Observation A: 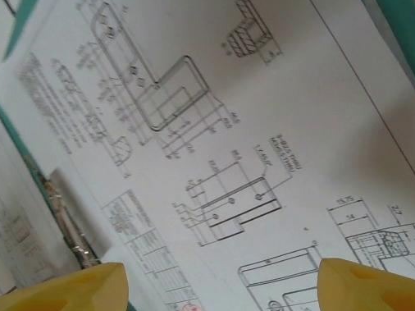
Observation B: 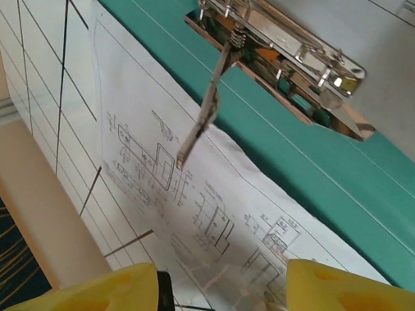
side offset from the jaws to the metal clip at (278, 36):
right 24 millimetres
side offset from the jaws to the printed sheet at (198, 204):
left 14 millimetres
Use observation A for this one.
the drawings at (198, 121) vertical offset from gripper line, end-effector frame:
up 22 millimetres
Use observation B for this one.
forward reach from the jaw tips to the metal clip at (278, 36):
69 millimetres
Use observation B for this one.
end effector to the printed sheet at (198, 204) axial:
135 millimetres
